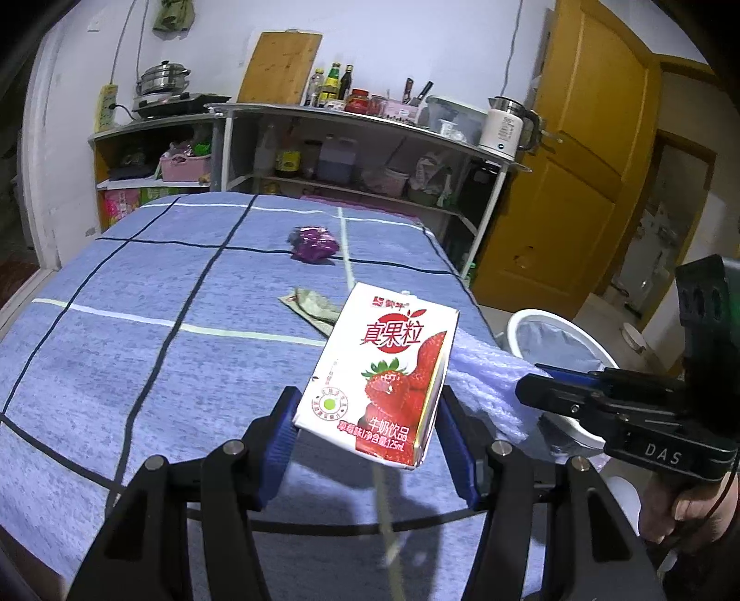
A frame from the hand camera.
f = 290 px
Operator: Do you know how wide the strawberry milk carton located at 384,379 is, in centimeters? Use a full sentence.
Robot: To grasp the strawberry milk carton located at 384,379, the gripper must open about 5.0 cm.
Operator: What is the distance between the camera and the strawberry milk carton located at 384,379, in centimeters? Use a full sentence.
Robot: Seen from the camera, the strawberry milk carton located at 384,379 lies at a depth of 11.0 cm.
